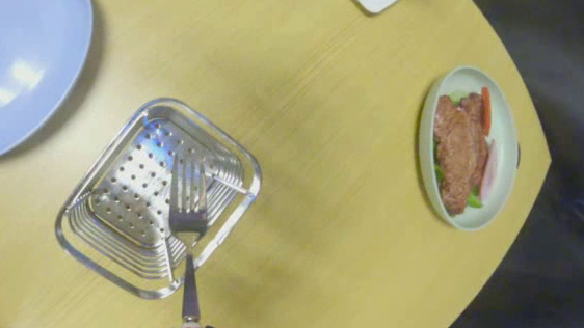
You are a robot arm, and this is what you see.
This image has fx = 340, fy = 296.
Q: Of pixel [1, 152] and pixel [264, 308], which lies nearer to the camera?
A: pixel [1, 152]
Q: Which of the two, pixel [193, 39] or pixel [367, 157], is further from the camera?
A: pixel [367, 157]
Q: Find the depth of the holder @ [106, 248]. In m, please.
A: 0.221
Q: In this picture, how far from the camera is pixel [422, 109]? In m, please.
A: 0.354
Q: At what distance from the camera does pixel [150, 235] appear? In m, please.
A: 0.243
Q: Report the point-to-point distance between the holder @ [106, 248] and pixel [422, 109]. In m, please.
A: 0.345
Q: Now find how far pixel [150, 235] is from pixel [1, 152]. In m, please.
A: 0.140
